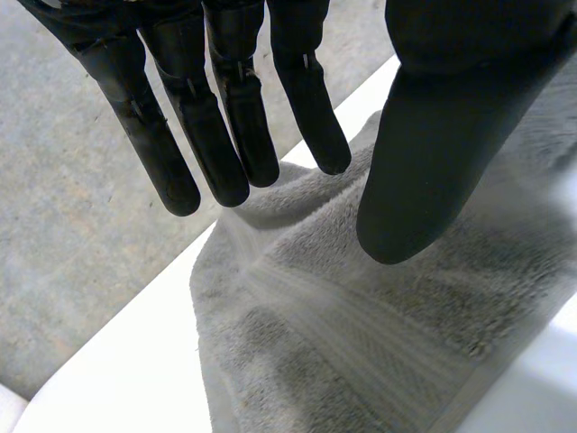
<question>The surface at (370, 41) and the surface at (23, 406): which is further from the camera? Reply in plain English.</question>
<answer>Checking the surface at (370, 41) against the surface at (23, 406), the farther from the camera turns out to be the surface at (370, 41).</answer>
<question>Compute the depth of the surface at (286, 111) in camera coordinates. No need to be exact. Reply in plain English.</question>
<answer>The camera is separated from the surface at (286, 111) by 0.70 metres.</answer>
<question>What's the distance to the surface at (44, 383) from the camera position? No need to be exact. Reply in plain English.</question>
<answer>The surface at (44, 383) lies at roughly 0.58 metres from the camera.</answer>
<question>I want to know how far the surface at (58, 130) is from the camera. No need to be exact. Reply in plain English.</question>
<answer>From where the picture was taken, the surface at (58, 130) is about 0.56 metres away.</answer>
